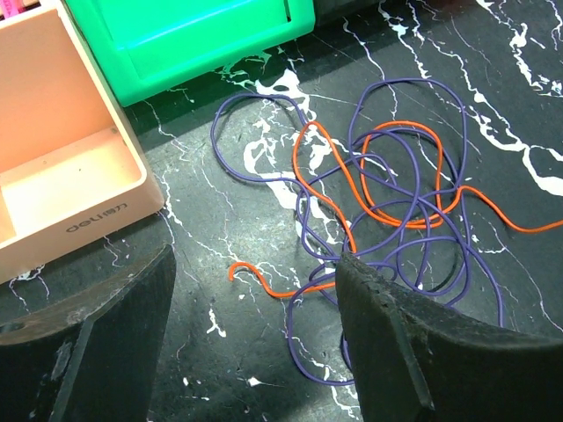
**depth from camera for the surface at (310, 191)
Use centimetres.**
21.9 centimetres.

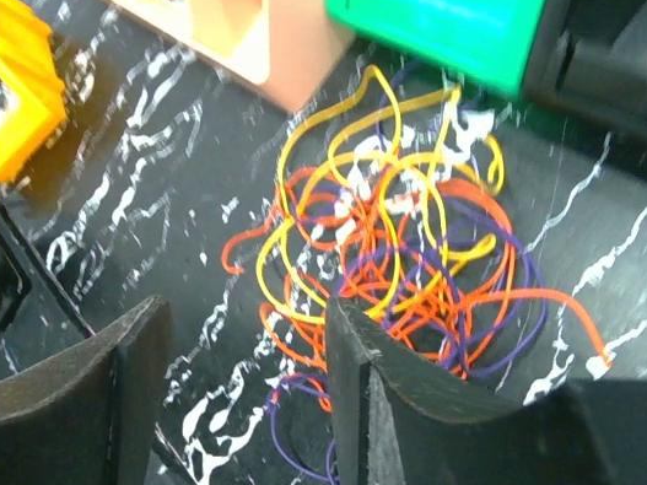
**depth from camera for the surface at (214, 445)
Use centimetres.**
29.1 centimetres.

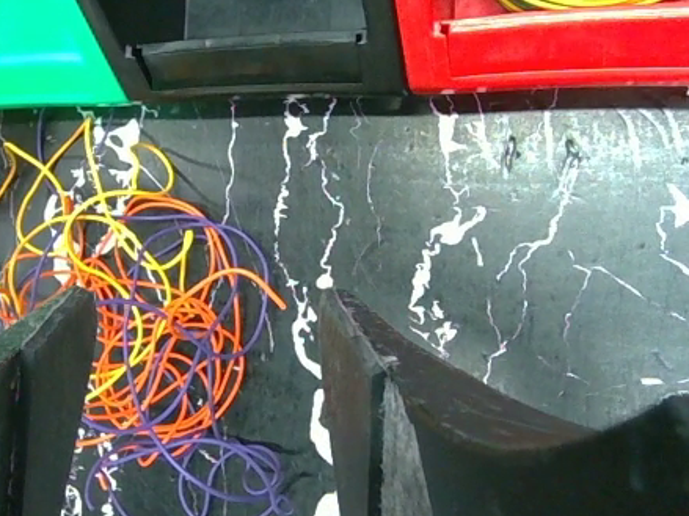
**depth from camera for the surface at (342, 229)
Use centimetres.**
29.1 centimetres.

